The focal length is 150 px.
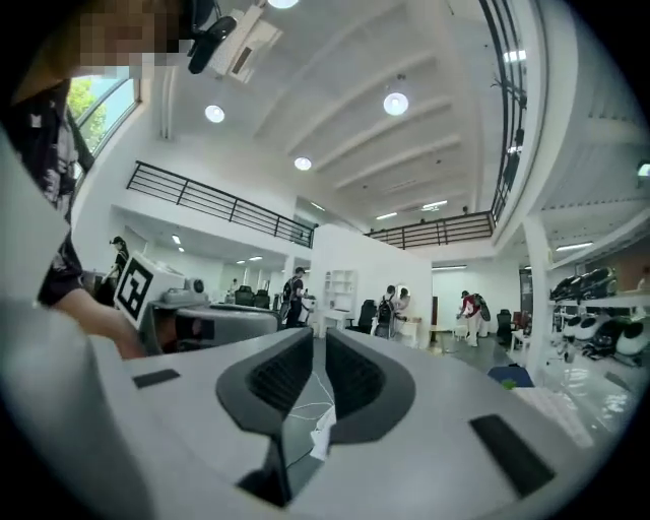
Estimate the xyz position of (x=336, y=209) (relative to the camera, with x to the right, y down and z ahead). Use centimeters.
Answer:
(61.3, -201.4, 657.6)

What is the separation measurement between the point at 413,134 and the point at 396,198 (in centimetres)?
300.5

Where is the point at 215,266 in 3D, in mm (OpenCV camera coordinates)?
(-4204, 450, 5290)

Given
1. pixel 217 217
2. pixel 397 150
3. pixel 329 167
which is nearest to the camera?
pixel 217 217

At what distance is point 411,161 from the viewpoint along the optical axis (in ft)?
15.294

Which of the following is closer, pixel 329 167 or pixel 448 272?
pixel 448 272

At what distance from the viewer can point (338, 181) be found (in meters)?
6.278

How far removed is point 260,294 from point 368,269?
327.0 centimetres

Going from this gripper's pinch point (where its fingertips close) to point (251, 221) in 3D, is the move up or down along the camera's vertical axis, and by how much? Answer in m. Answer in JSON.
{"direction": "up", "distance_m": 1.079}

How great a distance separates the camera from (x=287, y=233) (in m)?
5.267

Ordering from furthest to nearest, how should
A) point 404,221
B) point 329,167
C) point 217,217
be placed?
1. point 404,221
2. point 329,167
3. point 217,217

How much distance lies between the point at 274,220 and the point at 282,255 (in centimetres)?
120.3

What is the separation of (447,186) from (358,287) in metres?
5.663

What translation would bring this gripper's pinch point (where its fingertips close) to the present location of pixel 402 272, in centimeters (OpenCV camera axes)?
(199.7, 38.3, 343.1)

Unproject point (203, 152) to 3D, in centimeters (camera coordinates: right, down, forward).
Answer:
(-357.6, -307.7, 337.2)

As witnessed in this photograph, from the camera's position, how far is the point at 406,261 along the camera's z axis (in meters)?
3.534

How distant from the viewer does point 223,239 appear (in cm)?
388.1

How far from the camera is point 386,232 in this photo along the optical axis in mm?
5630

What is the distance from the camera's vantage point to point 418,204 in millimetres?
5946

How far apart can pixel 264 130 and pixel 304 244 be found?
434.2 centimetres

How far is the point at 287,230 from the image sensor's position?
17.198 feet

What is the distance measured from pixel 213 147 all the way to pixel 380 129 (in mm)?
5193

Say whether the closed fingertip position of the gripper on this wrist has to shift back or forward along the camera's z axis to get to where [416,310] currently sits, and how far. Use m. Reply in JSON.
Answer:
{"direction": "forward", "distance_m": 2.969}

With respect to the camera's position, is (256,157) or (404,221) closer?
(256,157)

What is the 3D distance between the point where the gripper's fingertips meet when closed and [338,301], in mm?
4692

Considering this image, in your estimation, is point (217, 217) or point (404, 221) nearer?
point (217, 217)

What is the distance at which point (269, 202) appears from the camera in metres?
4.829
